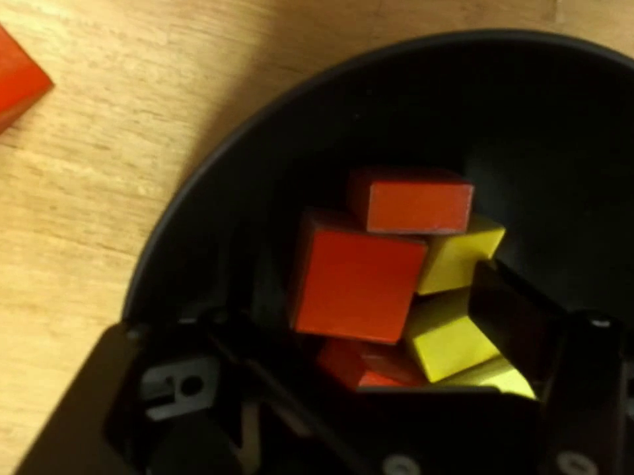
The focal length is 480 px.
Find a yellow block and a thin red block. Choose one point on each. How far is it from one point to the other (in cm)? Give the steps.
Yellow block: pixel (456, 249), depth ~ 15.2 cm
Thin red block: pixel (368, 365), depth ~ 15.7 cm
Offset in the image plane ~ 4.6 cm
Depth offset = 15.7 - 15.2 = 0.5 cm
Distance = sqrt(offset in the image plane**2 + depth offset**2) = sqrt(4.6**2 + 0.5**2) = 4.6 cm
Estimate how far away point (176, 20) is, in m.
0.154
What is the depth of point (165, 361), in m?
0.110
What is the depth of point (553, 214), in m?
0.168
